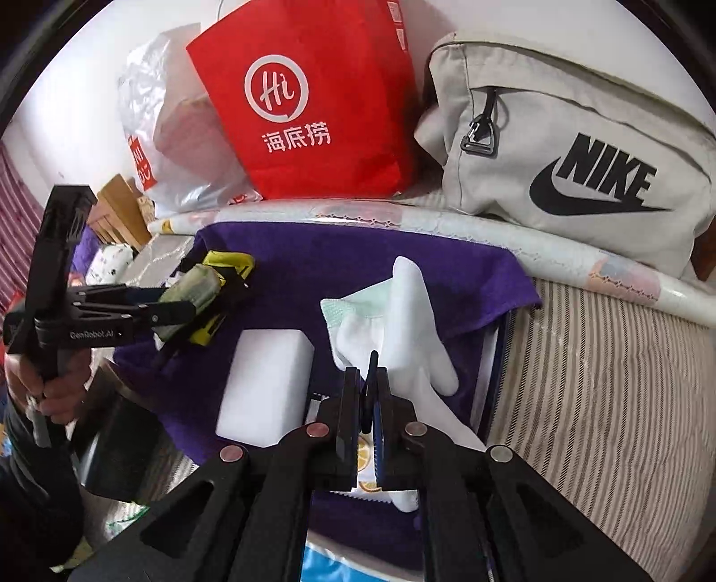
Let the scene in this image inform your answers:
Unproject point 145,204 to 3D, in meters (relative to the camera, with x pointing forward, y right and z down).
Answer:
(0.646, -0.716, -0.327)

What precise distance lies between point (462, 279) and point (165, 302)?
0.227 m

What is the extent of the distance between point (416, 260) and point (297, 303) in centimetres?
10.7

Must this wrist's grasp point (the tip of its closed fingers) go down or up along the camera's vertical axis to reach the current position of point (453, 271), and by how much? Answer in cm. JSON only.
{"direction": "up", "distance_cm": 6.0}

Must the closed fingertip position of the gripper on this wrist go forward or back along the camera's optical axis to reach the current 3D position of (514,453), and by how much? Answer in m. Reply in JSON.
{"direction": "back", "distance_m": 0.066}

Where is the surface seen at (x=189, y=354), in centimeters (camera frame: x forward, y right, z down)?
(21.9, -16.4, 4.7)

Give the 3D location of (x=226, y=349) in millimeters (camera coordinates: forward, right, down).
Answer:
(219, -121, 39)

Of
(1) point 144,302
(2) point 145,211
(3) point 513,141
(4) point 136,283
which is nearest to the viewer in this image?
(3) point 513,141

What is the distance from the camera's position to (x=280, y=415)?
0.148 m

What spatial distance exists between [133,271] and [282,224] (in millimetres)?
379

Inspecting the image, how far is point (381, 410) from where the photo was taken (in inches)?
3.61

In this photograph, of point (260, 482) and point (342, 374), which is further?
point (342, 374)

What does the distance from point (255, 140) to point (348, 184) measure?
0.453ft

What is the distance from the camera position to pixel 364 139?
240 mm

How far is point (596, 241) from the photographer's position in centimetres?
16.2

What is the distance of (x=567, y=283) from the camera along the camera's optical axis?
182mm

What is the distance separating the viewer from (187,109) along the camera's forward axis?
252 mm

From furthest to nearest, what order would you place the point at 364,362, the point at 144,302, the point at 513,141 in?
the point at 144,302 > the point at 513,141 > the point at 364,362

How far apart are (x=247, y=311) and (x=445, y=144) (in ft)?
0.798

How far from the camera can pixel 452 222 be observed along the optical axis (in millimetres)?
206

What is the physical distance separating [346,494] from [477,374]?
4.37 inches

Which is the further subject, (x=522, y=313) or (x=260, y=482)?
(x=522, y=313)

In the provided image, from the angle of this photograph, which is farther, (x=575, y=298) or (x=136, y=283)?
(x=136, y=283)

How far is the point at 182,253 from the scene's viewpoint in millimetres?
355

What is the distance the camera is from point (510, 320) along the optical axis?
0.156 m

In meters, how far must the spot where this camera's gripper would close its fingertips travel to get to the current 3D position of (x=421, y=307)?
0.045

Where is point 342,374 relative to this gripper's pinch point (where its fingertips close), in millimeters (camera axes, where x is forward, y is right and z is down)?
(54, -16, 11)
